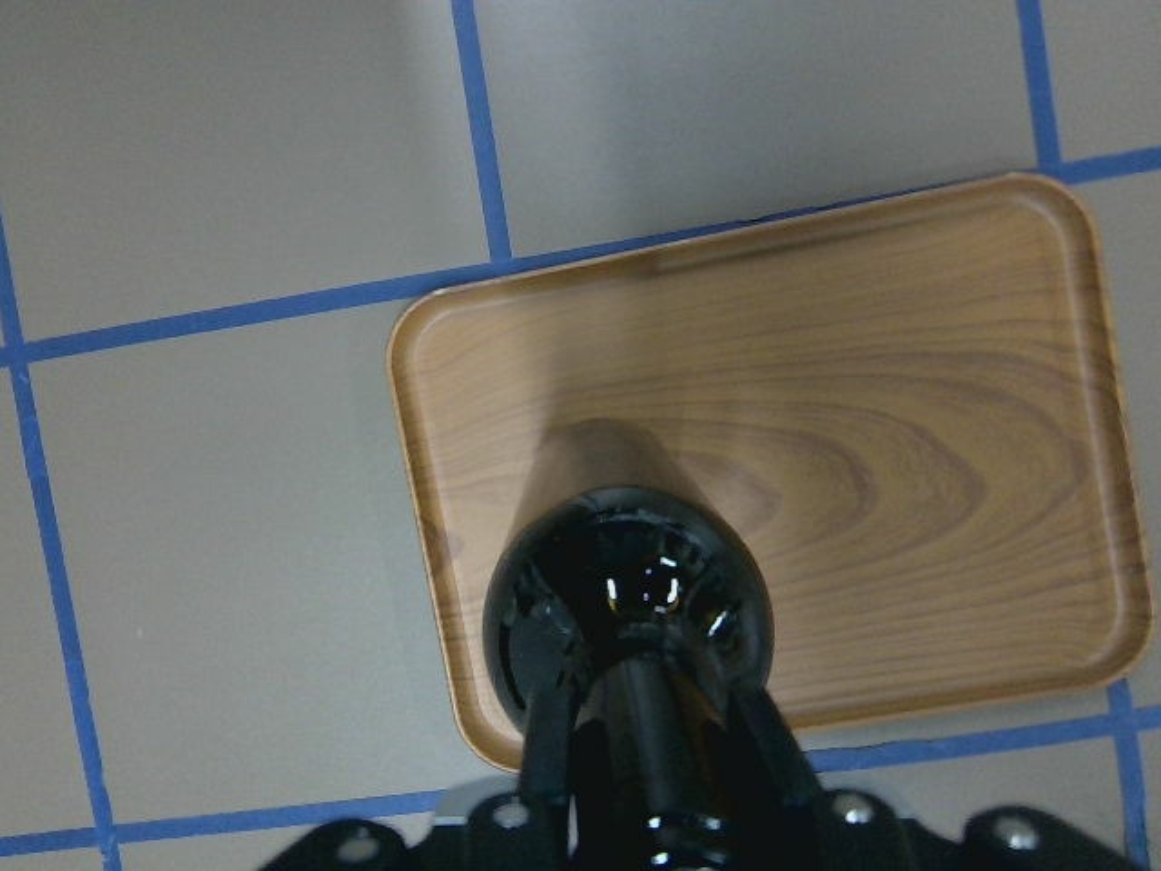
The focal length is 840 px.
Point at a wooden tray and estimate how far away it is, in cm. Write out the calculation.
Location: (880, 380)
Endpoints: (729, 232), (821, 722)
Span in pixels = sqrt((821 - 729)^2 + (722 - 232)^2) = 499 px
Physical span: about 22.4 cm
Depth = focal length * physical span / span in pixels = 840 * 22.4 / 499 = 37.7 cm
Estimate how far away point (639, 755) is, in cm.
13.5
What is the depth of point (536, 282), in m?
0.379
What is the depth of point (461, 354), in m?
0.383
